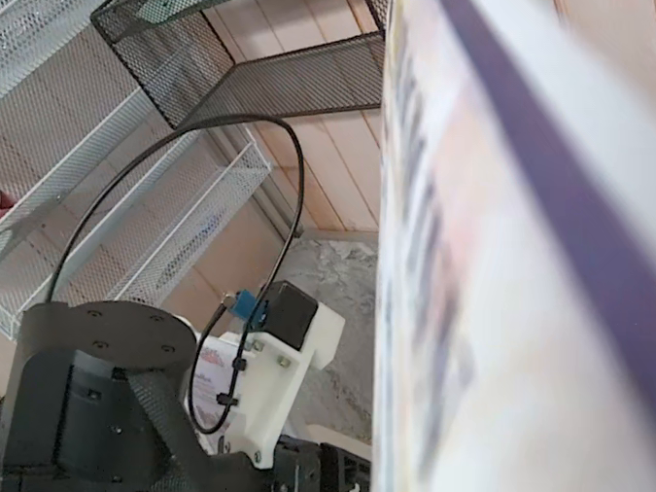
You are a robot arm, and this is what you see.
pixel x=267, y=376 observed depth ... 0.35 m
nearer to lens (pixel x=240, y=189 / pixel x=289, y=225) ... pixel x=240, y=189
Euclidean pixel x=135, y=359–pixel x=240, y=189 ... 0.56 m
